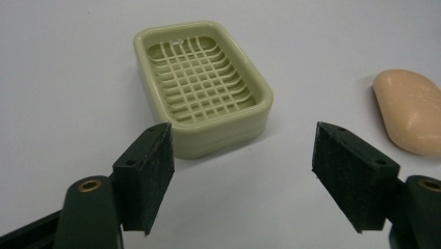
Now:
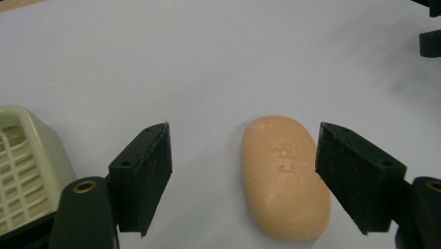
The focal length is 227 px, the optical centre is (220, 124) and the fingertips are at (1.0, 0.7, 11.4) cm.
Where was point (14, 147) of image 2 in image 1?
[206, 50]
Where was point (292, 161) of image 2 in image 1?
[428, 97]
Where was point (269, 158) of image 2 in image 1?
[408, 92]
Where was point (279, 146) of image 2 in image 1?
[415, 87]
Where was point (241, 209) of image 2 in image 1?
[376, 129]
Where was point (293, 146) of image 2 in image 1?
[427, 88]
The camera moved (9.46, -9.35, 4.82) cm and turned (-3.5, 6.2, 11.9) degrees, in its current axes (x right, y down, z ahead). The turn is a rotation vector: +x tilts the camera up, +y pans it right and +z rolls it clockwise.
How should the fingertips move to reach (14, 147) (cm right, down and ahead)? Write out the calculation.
Same point in image 1: (206, 50)
Lens distortion: small
With the camera's turn undone = (206, 50) rotated by (3.5, -6.2, -11.9) degrees = (164, 40)
Parallax in x = 164 - 14 = 150 px
Pixels from centre = 164 - 220 = -56 px
Depth = (focal length · move right - pixels from centre · move ahead) / parallax = (227 · 9.46 - (-56) · 4.82) / 150 = (2147.42 - (-269.92)) / 150 = 2417.34 / 150 = 16.1 cm
Right of the camera ≈ -14.8 cm
Down from the camera ≈ 1.7 cm
Offset = (right, down, depth) - fingertips = (-14.8, 1.7, 16.1) - (1.0, 0.7, 11.4) = (-15.8, 1.0, 4.7) cm
Would the fingertips close on that exact spot? no
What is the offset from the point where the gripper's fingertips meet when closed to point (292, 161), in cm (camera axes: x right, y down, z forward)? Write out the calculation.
Same point in image 1: (428, 97)
Lens distortion: small
With the camera's turn undone = (428, 97) rotated by (3.5, -6.2, -11.9) degrees = (379, 49)
Parallax in y = 49 - 161 = -112 px
Pixels from centre = 49 - 124 = -75 px
Depth = (focal length · move down - pixels from centre · move ahead) / parallax = (227 · (-9.35) - (-75) · 4.82) / (-112) = (-2122.45 - (-361.5)) / (-112) = -1760.95 / (-112) = 15.7 cm
Right of the camera = (x - centre x) · depth / focal length = (292 - 220) · 15.7 / 227 = 5.0 cm
Down from the camera = (y - centre y) · depth / focal length = (161 - 124) · 15.7 / 227 = 2.6 cm
Offset = (right, down, depth) - fingertips = (5.0, 2.6, 15.7) - (1.0, 0.7, 11.4) = (4.0, 1.9, 4.3) cm
Would the fingertips close on that exact spot? no
